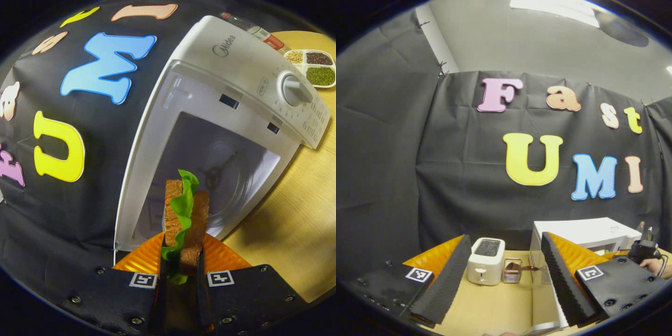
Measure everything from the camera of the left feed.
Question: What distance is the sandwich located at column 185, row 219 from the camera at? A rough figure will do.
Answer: 10 centimeters

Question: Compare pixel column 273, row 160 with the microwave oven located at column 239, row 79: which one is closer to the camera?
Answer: The microwave oven located at column 239, row 79

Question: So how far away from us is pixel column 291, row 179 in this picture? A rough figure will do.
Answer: 19 centimeters

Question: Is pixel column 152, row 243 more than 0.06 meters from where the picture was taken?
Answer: Yes

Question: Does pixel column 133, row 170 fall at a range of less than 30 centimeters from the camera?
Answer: Yes

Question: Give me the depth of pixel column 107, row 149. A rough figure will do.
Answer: 52 centimeters

